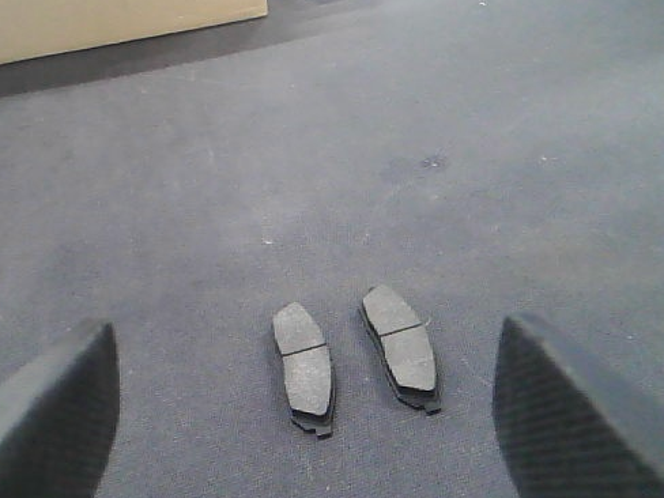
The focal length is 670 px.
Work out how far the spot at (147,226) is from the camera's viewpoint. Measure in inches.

Close to 24.5 in.

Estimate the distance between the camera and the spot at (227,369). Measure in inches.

Roughly 19.0 in from the viewpoint.

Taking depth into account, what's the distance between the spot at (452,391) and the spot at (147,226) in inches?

Approximately 12.7 in.

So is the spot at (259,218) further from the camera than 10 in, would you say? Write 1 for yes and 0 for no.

1

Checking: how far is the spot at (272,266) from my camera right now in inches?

That's 22.1 in.

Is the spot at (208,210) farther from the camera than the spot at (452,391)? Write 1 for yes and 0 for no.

1

